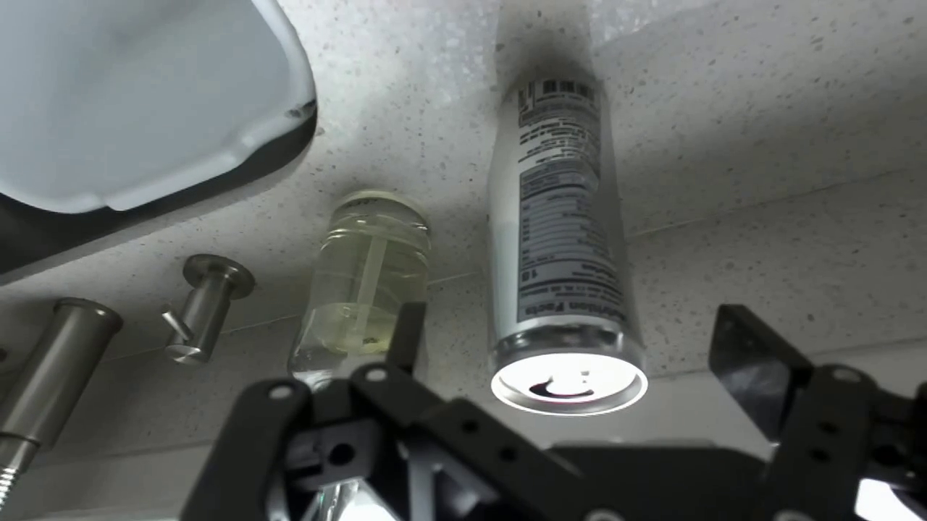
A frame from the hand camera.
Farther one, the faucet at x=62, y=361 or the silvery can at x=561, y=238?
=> The faucet
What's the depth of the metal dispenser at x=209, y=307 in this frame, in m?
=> 0.393 m
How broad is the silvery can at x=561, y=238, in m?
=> 0.055 m
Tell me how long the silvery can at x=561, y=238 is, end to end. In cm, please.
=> 15.6 cm
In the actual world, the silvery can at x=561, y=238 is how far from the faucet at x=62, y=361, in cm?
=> 44.9 cm
